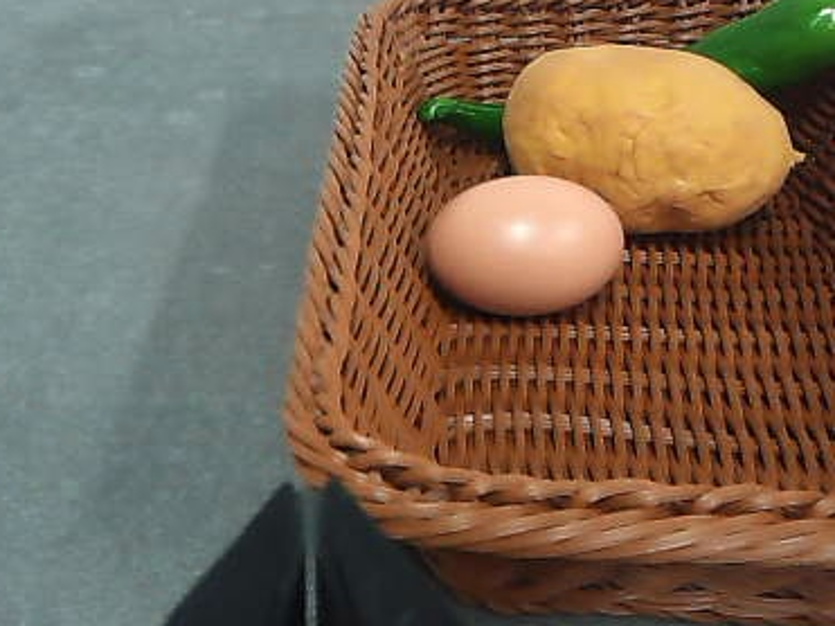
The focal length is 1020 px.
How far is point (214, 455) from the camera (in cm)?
29.2
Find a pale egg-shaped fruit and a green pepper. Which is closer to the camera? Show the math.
Pale egg-shaped fruit: pixel (523, 244), depth ≈ 29.9 cm
Green pepper: pixel (818, 28), depth ≈ 35.7 cm
Comparison: 29.9 < 35.7
Closer: pale egg-shaped fruit
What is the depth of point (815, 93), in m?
0.38
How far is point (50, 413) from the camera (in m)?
0.31
